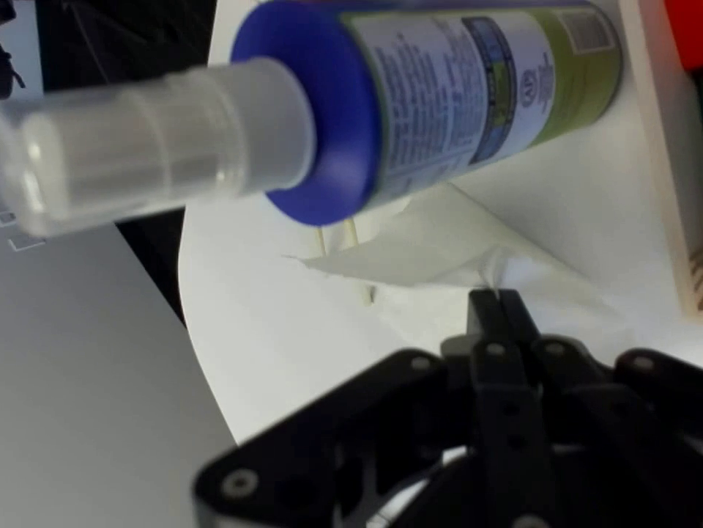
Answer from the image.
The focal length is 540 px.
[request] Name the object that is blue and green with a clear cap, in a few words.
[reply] a spray bottle
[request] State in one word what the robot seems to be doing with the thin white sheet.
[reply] grasping
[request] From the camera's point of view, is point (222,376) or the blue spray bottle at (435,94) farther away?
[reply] Point (222,376) is further away.
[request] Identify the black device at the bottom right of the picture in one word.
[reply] gripper
